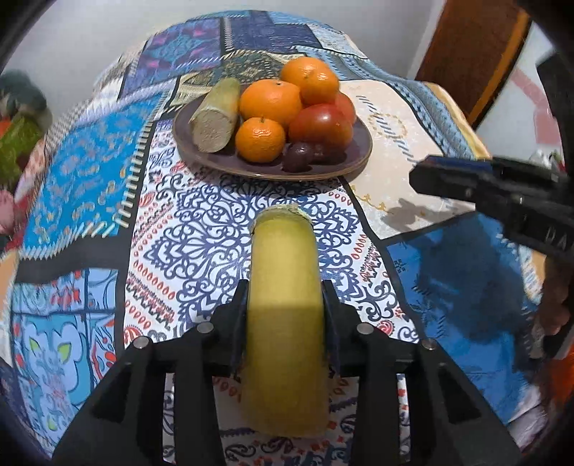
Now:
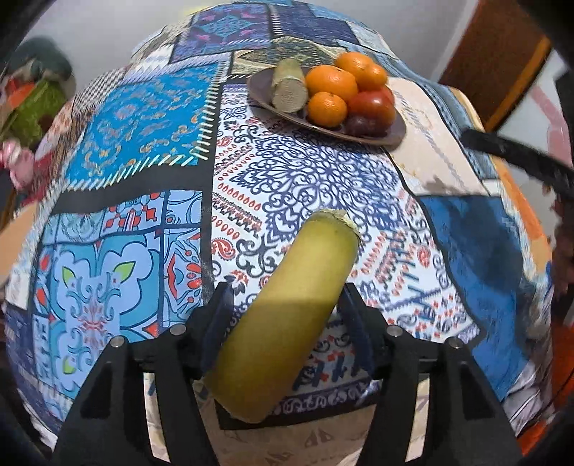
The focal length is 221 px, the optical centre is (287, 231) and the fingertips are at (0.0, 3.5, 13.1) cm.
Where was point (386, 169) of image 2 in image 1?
[340, 212]
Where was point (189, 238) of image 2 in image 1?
[105, 325]
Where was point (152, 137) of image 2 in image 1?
[82, 200]
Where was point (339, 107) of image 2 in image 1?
[271, 135]
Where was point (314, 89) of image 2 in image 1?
[248, 114]
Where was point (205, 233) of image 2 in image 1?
[118, 321]
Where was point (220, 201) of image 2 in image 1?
[133, 282]
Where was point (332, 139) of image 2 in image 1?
[268, 181]
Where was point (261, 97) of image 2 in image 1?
[183, 137]
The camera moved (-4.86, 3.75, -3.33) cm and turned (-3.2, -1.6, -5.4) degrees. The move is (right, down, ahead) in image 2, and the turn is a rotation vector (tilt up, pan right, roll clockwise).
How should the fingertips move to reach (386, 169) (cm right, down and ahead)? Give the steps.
Match in image 1: (340, 212)
Lens distortion: too large to triangulate
Estimated depth ≈ 18.7 cm
Right of the camera ≈ 9.2 cm
Down from the camera ≈ -5.8 cm
Offset = (right, down, depth) − fingertips = (9.2, -5.8, 18.7) − (0.0, 3.5, 13.1) = (9.2, -9.3, 5.6) cm
Between the fingers? no
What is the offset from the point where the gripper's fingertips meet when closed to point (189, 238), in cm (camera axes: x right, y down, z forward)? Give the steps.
Match in image 1: (105, 325)
Lens distortion: too large to triangulate
Estimated depth ≈ 12.8 cm
Right of the camera ≈ -6.2 cm
Down from the camera ≈ 0.5 cm
Offset = (right, down, depth) − fingertips = (-6.2, 0.5, 12.8) − (0.0, 3.5, 13.1) = (-6.2, -3.0, -0.3) cm
Between the fingers? no
